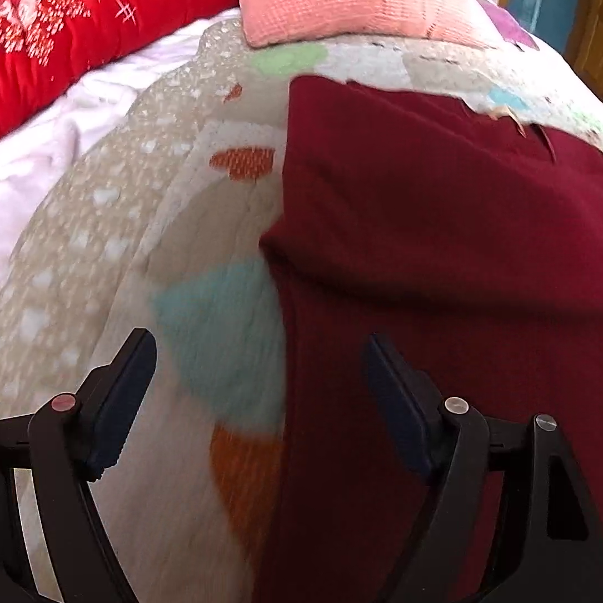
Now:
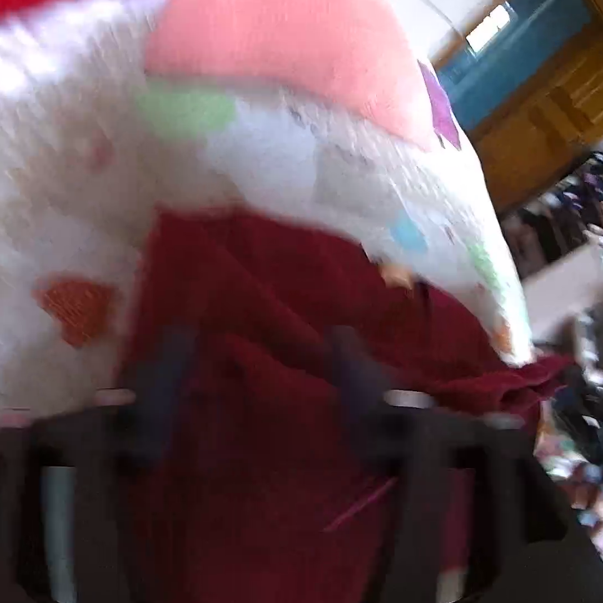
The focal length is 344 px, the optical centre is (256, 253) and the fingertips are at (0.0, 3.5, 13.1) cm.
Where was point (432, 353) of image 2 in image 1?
[564, 168]
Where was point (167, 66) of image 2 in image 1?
[261, 38]
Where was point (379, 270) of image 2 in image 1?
[487, 115]
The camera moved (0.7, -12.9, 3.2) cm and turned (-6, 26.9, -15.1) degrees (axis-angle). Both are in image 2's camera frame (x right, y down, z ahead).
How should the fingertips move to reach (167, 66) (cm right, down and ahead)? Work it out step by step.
Same point in image 1: (261, 38)
Lens distortion: too large to triangulate
Depth: about 26.5 cm
Right of the camera: about -7.9 cm
Down from the camera: about -16.6 cm
Offset = (right, down, depth) - fingertips = (-7.9, -16.6, 26.5) - (0.0, 3.5, 13.1) = (-7.9, -20.1, 13.4) cm
Between the fingers? no
